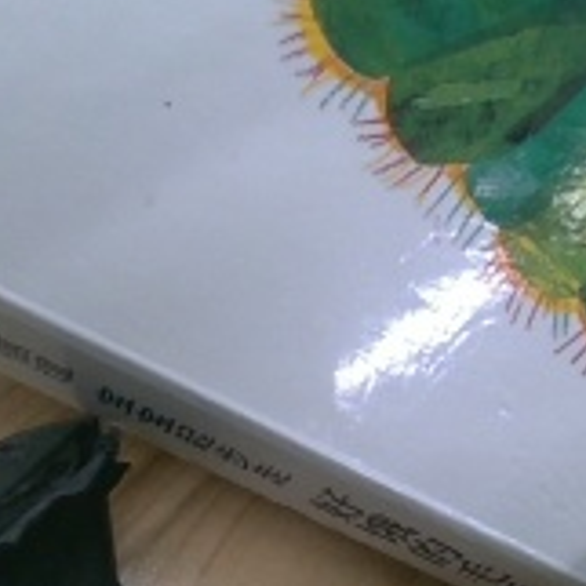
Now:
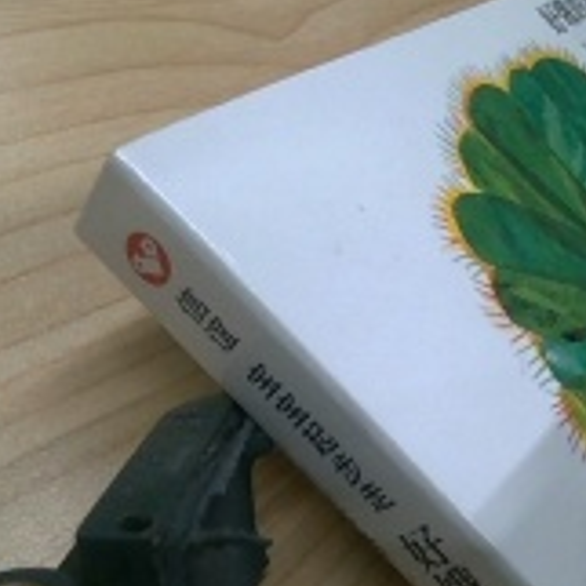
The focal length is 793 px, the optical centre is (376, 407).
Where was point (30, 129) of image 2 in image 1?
out of view
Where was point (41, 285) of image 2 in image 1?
out of view
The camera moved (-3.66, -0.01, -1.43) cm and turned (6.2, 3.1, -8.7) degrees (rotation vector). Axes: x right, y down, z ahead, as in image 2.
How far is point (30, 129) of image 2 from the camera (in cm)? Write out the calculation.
In image 1: out of view, so can't triangulate
Depth ≈ 13.5 cm
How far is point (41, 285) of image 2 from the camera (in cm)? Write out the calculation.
In image 1: out of view, so can't triangulate
Depth ≈ 11.9 cm
